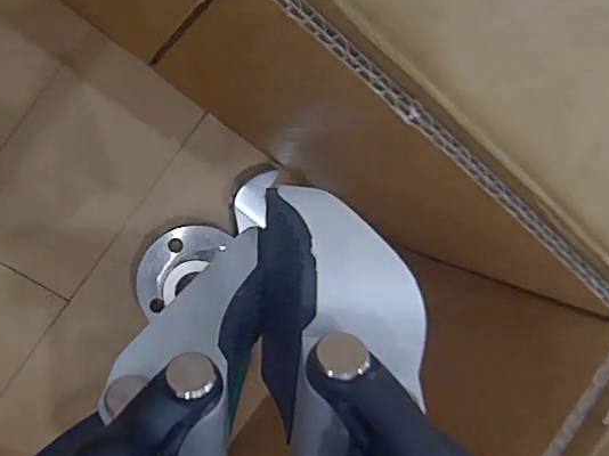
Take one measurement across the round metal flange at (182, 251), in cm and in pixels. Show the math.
Physical span ≈ 4.8 cm
Endpoints: (137, 297), (208, 226)
Apparent span = √((208 - 137)² + (297 - 226)²) = 100 px
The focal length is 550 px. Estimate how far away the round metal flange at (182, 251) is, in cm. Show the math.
Depth = focal length · physical span / apparent span = 550 · 4.8 / 100 = 26.4 cm
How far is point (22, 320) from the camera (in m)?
0.253
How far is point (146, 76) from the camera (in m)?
0.250
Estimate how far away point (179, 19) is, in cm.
15.5
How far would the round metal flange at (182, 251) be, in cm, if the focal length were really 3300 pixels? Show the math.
Depth = focal length · physical span / apparent span = 3300 · 4.8 / 100 = 158.4 cm
